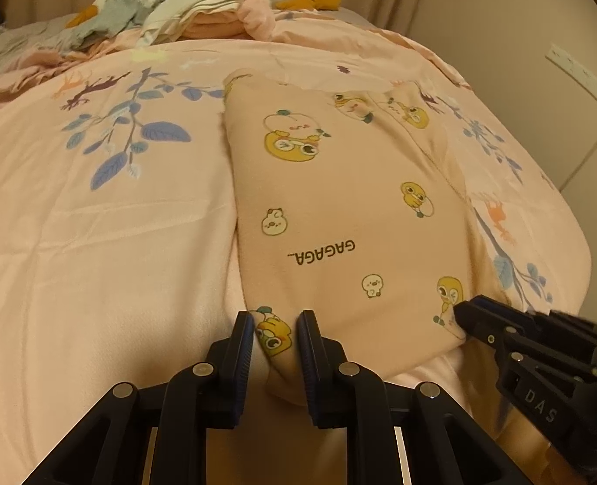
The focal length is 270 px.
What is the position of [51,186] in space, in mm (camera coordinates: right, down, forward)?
(-190, -46, 140)

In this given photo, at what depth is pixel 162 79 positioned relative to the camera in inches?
11.00

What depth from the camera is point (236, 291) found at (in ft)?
0.41

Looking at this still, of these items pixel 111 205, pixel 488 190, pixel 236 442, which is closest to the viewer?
pixel 236 442

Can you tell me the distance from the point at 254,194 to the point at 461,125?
479 millimetres

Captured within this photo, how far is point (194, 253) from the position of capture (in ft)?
0.43

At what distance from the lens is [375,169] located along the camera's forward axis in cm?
16.9

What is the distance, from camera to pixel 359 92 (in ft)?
0.72

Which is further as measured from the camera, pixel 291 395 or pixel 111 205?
pixel 111 205

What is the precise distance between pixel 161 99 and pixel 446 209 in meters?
0.30

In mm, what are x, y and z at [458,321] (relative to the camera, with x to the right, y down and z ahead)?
(99, 47, 139)

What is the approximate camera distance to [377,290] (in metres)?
0.14

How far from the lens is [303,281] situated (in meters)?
0.13

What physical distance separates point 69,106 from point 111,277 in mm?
302

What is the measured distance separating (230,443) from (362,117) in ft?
0.75

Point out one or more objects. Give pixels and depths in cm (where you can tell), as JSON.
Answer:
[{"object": "pink bedspread", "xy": [61, 257], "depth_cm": 10.7}, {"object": "small peach garment", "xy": [348, 214], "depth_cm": 14.9}, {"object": "power strip", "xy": [583, 79]}]

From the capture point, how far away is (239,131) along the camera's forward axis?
166 millimetres

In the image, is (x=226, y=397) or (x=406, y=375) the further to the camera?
(x=406, y=375)
